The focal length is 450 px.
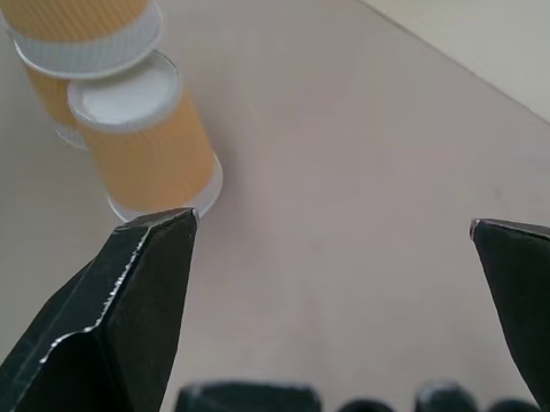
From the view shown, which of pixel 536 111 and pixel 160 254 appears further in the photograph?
pixel 536 111

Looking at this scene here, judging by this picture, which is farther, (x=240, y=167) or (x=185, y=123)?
(x=240, y=167)

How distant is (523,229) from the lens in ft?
0.265

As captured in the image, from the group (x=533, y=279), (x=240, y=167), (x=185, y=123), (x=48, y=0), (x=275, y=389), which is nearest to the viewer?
(x=275, y=389)

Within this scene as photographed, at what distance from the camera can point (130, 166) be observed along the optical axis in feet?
0.746

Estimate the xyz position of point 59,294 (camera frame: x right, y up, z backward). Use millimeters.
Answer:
(-30, -12, -65)

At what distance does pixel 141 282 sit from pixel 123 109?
6.16 inches

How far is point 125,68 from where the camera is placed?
209 mm

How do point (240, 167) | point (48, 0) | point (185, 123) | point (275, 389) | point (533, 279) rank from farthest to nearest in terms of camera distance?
point (240, 167), point (185, 123), point (48, 0), point (533, 279), point (275, 389)

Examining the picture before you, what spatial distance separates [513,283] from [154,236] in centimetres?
6.6

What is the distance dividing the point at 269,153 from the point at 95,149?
0.358 ft

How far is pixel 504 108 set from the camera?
316 mm

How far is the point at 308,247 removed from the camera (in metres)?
0.257

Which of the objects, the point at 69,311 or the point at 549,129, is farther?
the point at 549,129

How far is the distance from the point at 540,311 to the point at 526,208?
225 millimetres

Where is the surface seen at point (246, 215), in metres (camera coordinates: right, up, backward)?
(-0.015, -0.005, -0.271)

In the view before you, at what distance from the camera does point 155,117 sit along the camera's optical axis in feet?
0.676

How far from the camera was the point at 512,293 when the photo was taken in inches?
3.31

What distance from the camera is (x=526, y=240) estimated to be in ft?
0.256

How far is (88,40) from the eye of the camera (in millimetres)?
195

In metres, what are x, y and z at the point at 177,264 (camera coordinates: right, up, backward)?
(-0.018, -0.011, -0.088)

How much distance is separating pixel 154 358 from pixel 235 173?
218mm

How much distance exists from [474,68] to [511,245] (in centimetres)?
29.7
